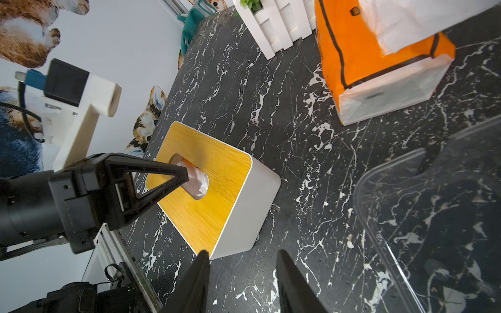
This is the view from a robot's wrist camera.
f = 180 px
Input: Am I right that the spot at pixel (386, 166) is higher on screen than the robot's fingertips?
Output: Yes.
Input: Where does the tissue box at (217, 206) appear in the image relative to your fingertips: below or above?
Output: Above.
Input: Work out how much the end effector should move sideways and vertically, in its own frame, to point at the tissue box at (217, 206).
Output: 0.033 meters to the left; 0.054 meters down.
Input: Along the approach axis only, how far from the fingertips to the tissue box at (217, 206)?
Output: 0.102 meters.
